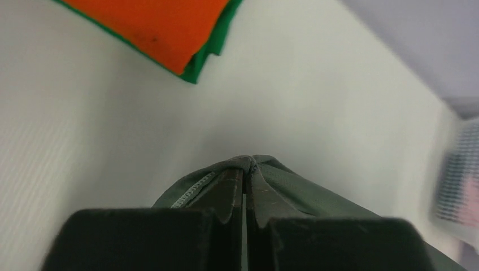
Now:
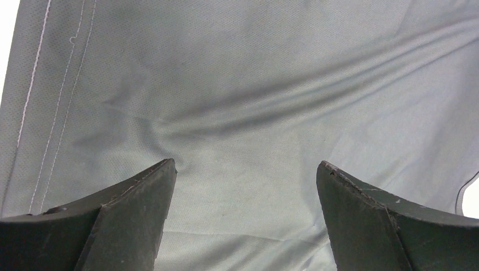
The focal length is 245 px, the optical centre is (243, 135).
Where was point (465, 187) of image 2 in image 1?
out of view
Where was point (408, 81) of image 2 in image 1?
hidden
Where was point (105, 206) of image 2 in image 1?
on the gripper
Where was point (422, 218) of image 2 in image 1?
on the gripper
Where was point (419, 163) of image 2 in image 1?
out of view
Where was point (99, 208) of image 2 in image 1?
on the gripper
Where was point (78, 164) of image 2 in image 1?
out of view
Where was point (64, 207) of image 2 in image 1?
on the gripper
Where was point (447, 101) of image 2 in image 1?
hidden
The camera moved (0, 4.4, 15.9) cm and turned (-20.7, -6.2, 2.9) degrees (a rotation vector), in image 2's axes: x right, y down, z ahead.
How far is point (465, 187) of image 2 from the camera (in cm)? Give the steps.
Same point in image 1: out of view, so can't triangulate
Depth ~ 39.8 cm
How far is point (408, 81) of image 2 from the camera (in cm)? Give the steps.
Same point in image 1: hidden, so can't triangulate
Depth ~ 26.7 cm
